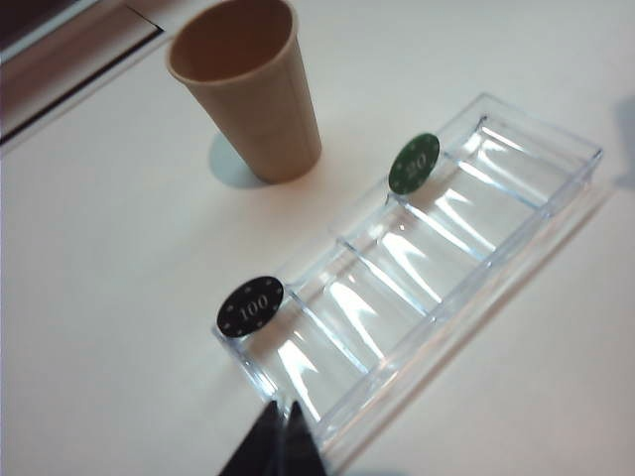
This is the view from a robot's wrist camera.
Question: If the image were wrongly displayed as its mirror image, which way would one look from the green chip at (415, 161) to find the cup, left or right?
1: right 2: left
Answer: 1: right

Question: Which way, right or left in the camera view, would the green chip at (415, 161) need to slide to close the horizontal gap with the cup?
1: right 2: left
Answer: 2: left

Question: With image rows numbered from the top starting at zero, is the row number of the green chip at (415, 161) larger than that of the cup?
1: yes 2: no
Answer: 1: yes

